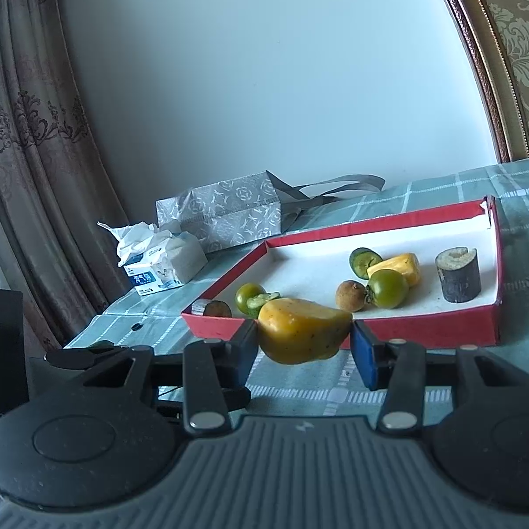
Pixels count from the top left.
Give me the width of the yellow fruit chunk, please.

approx. 3.5cm

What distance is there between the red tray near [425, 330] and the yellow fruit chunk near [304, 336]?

approx. 11.4cm

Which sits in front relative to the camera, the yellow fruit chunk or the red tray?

the yellow fruit chunk

